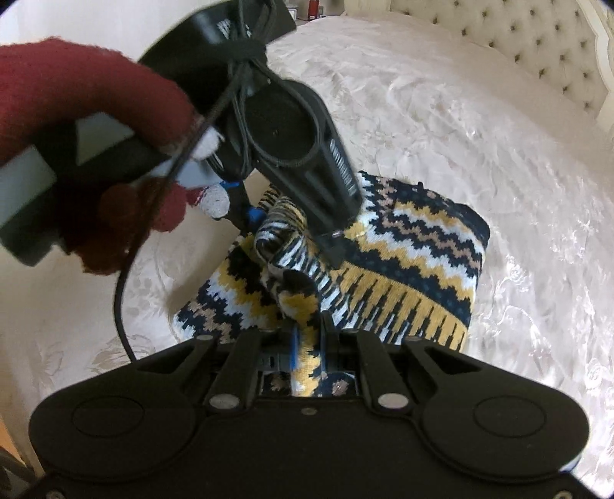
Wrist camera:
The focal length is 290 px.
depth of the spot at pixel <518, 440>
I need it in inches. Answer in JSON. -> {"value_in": 1.4}
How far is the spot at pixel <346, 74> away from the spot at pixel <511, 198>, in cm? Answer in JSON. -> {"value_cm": 43.9}
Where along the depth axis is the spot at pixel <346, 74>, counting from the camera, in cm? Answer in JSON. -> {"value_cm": 55.5}
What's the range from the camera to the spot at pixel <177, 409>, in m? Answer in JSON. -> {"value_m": 0.050}
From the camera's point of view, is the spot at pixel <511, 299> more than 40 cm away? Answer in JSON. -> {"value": false}
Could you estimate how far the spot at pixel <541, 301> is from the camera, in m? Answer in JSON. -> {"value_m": 0.260}
